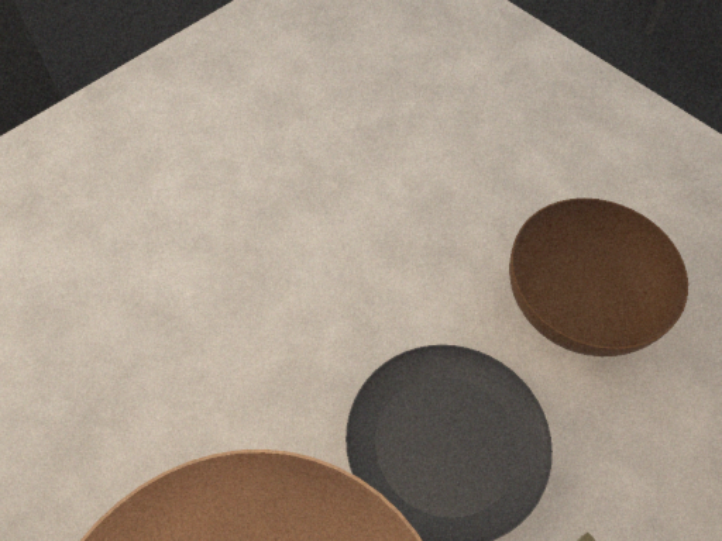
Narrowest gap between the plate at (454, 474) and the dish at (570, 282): 4.0cm
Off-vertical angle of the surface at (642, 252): 29°
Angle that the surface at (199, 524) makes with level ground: 60°
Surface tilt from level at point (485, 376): 25°
